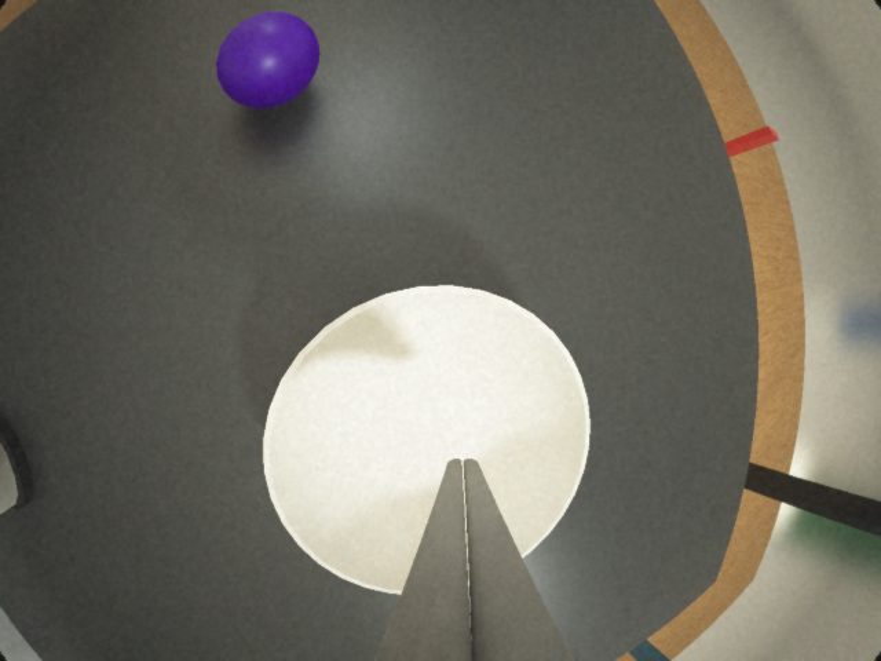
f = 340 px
| lateral move to align with the point at <748, 347> (centimeters) | 39 right |
| the ball alignment move from the gripper axis (centimeters) | 10 left, 21 up |
| the bowl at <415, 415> lateral side relative to the gripper | left |
| horizontal and vertical TCP correction for the point at <487, 47> (centimeters) | 3 right, 27 up |
| jaw alignment to the point at <121, 170> (centimeters) | 24 left, 17 up |
| forward gripper travel left to the bowl (centimeters) | 5 |
| axial distance tip to the ball (centimeters) | 3 |
